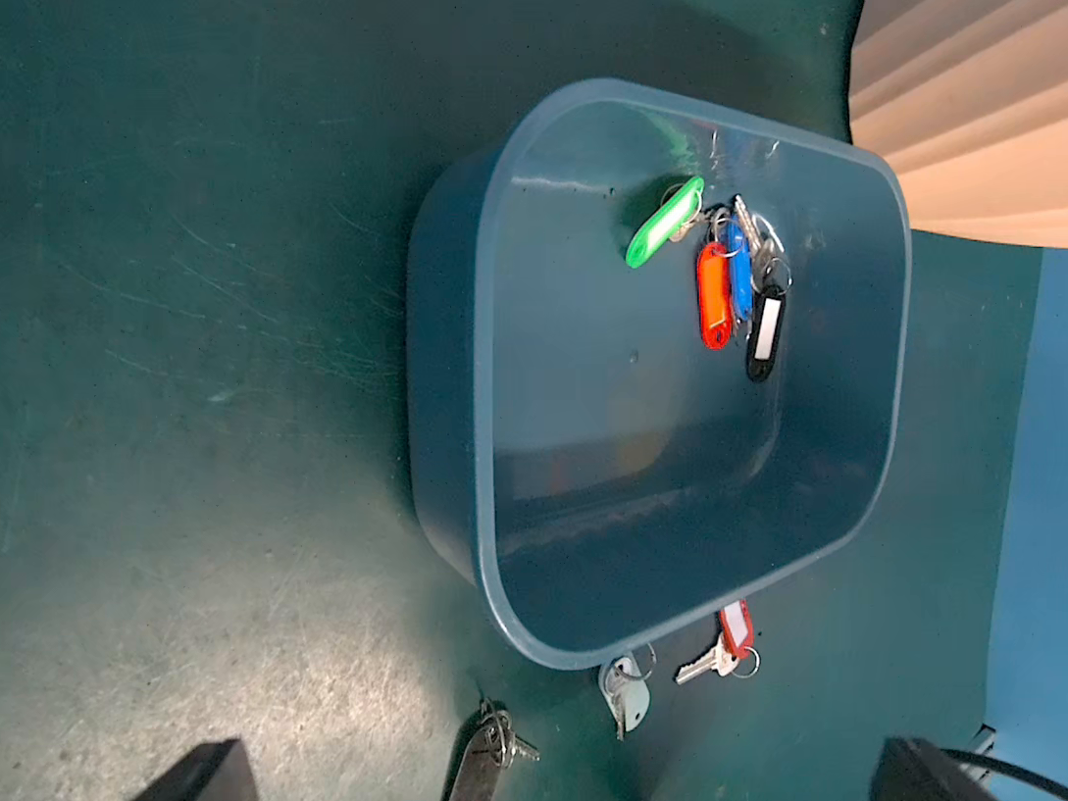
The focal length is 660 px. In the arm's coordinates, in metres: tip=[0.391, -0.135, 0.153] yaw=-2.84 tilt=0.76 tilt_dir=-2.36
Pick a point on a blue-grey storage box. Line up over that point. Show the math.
Blue-grey storage box: pixel (631, 482)
Going straight down, the gripper lands at: (272, 491)
Gap right in the image ≈ 0.150 m
Gap up in the image ≈ -0.028 m
Image right, in the arm's axes = (cos(yaw), sin(yaw)) = (cos(-2.84), sin(-2.84)) = (-0.955, -0.297)
Image up, in the arm's axes = (-sin(yaw), cos(yaw)) = (0.297, -0.955)
Move = gap right × image right + gap up × image up = 0.150 × (-0.955, -0.297) + (-0.028) × (0.297, -0.955) = (-0.152, -0.018) m
New position = tip + move = (0.391, -0.135) + (-0.152, -0.018) = (0.239, -0.153) m
Distance to move = √((-0.152)² + (-0.018)²) = 0.153 m
Lined up already (within 0.02 m)? 0.153 ≥ 0.02, so no
